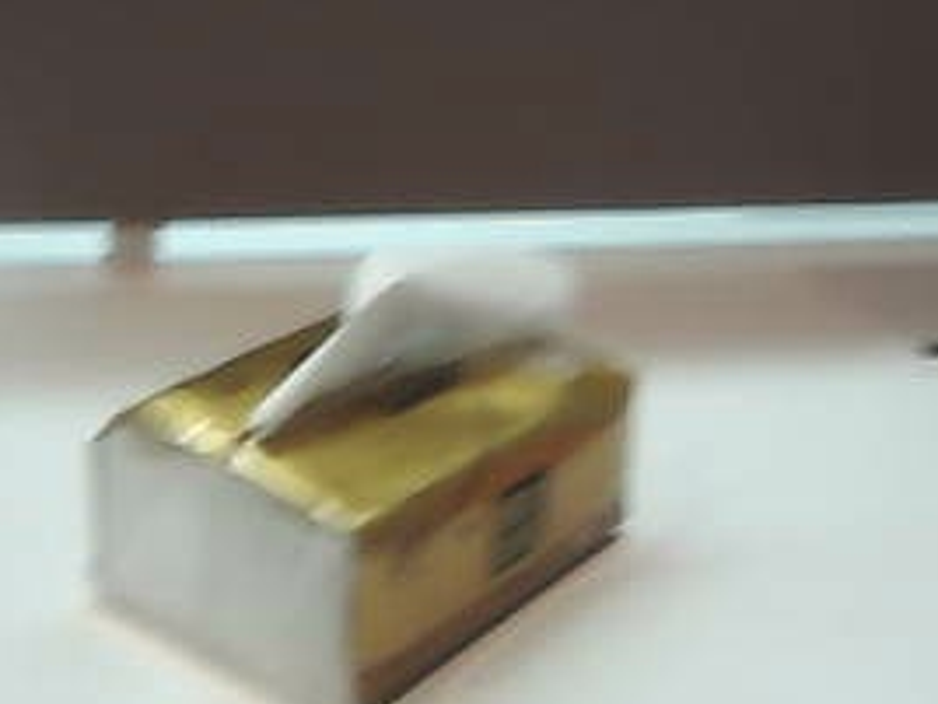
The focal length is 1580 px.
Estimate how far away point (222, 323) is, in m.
0.65
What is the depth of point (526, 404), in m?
0.46
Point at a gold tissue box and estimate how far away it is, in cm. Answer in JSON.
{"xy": [330, 555], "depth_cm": 39.6}
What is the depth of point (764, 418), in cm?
59.2
